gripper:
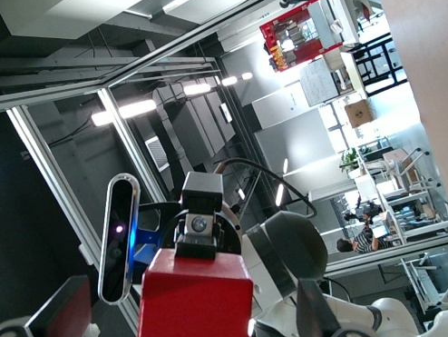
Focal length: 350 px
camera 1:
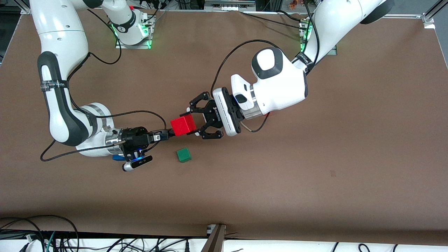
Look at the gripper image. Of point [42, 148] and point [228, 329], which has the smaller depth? Of point [42, 148] and point [228, 329], the one in front from the camera's view is point [228, 329].
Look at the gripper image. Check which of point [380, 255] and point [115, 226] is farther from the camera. Ranking point [380, 255] and point [115, 226] by depth, the farther comes out as point [380, 255].
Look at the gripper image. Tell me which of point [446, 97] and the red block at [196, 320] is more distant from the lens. From the camera's viewpoint, the farther of point [446, 97] and the red block at [196, 320] is point [446, 97].
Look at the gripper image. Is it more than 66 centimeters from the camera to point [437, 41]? Yep.
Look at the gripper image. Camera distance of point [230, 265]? Measured from the camera, point [230, 265] is 17.6 centimeters away.
